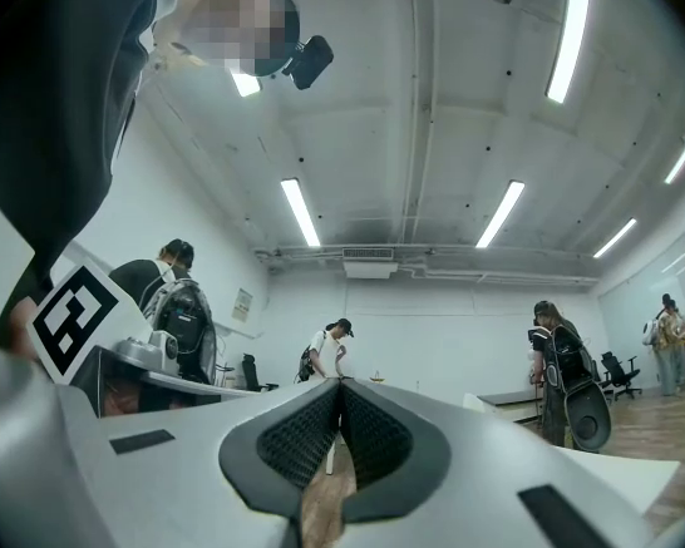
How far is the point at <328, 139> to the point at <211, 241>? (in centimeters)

214.4 cm

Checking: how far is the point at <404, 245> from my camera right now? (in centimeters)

286.2 cm

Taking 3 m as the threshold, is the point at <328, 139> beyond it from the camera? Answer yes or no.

no

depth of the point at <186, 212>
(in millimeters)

2029 mm

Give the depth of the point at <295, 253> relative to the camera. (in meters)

3.631 m

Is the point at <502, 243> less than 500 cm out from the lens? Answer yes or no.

yes

